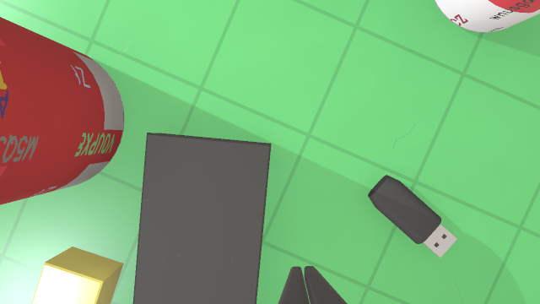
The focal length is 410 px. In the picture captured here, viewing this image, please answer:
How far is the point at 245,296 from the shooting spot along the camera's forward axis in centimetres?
17.6

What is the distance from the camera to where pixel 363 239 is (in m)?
0.199

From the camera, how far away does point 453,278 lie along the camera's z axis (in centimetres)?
20.0

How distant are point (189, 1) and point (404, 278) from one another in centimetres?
16.9

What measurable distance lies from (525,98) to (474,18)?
5.1 cm

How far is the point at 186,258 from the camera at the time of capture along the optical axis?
0.176 metres

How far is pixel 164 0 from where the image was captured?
19.4 cm

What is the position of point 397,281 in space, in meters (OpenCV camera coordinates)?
(0.062, 0.063, 0.200)

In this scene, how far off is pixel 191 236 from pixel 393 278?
0.328 feet

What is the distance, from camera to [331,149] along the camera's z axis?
197mm

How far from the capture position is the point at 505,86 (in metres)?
0.196

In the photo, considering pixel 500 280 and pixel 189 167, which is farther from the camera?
pixel 500 280

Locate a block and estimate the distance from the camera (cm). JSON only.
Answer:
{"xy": [78, 279], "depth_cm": 17.2}

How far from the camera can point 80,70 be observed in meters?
0.156

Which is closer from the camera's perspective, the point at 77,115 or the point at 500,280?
the point at 77,115

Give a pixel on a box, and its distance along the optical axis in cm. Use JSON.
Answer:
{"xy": [201, 220], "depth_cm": 17.5}

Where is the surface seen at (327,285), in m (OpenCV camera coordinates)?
(0.015, 0.035, 0.108)

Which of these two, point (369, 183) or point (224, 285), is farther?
point (369, 183)

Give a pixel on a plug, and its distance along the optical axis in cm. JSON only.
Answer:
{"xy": [411, 214], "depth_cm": 18.9}

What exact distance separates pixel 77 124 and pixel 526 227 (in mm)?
206
